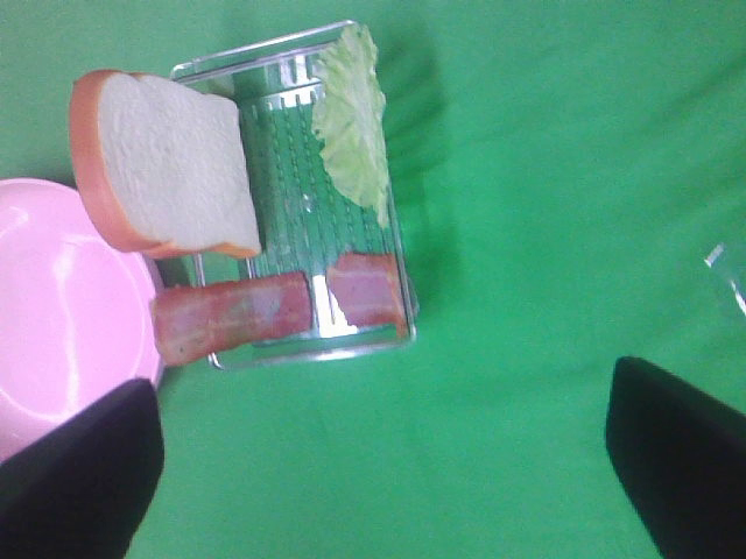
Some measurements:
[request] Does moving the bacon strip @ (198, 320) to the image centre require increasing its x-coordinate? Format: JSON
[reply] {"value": "yes"}
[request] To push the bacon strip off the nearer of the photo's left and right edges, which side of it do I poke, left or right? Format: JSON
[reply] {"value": "right"}
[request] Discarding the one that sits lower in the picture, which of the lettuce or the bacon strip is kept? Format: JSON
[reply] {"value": "the lettuce"}
